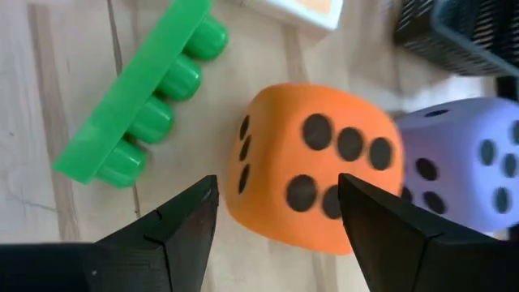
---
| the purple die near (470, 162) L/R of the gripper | Right. |
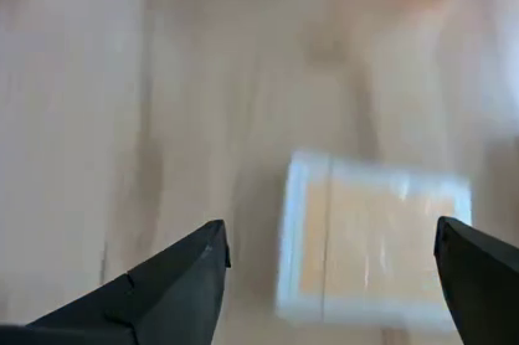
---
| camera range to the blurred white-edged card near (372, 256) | 177 millimetres. |
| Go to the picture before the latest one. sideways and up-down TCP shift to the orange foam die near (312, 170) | 14 millimetres right, 2 millimetres up. |
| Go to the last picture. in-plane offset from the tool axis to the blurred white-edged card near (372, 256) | 21 millimetres right, 41 millimetres down. |
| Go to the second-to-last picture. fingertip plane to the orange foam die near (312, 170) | 13 millimetres. |
